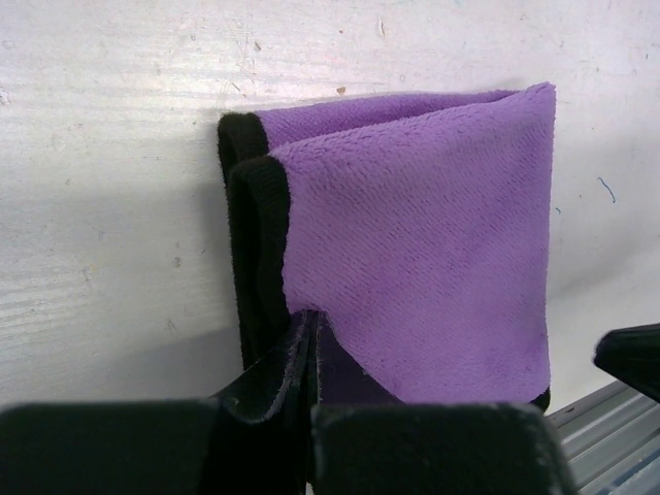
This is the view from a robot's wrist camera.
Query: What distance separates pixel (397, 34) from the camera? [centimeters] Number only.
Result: 15.4
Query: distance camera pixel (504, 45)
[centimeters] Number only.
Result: 17.9
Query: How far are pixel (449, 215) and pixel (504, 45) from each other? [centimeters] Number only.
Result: 9.1
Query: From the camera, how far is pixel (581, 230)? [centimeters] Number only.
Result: 22.7
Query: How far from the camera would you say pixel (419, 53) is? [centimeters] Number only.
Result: 16.0
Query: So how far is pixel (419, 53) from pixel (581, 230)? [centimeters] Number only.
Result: 14.3
